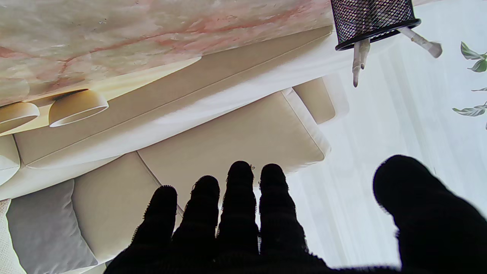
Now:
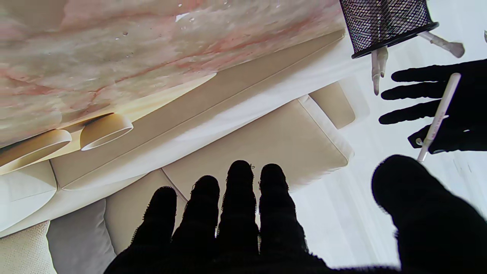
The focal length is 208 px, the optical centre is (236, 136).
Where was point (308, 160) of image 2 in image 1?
[287, 152]
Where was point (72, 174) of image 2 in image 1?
[38, 151]
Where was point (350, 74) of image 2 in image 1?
[335, 71]
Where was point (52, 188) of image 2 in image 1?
[15, 164]
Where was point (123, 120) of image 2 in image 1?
[98, 97]
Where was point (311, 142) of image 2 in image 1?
[291, 135]
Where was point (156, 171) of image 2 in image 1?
[131, 153]
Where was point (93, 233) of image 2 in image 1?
[58, 214]
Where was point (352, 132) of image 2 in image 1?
[331, 128]
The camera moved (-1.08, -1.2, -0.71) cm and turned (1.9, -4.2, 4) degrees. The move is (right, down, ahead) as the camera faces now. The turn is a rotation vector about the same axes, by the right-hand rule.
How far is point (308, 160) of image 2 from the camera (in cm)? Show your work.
Match in image 1: (287, 152)
Lens distortion: small
Corrected for the turn = (287, 152) rotated by (-1.9, 4.2, -4) degrees = (305, 155)
Disparity in y = 155 - 160 = -5 px, too small to triangulate
Depth ~ 54.6 cm
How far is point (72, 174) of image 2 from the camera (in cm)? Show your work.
Match in image 1: (38, 151)
Lens distortion: small
Corrected for the turn = (38, 151) rotated by (-1.9, 4.2, -4) degrees = (66, 169)
Disparity in x = 66 - 72 = -6 px, too small to triangulate
Depth ~ 49.0 cm
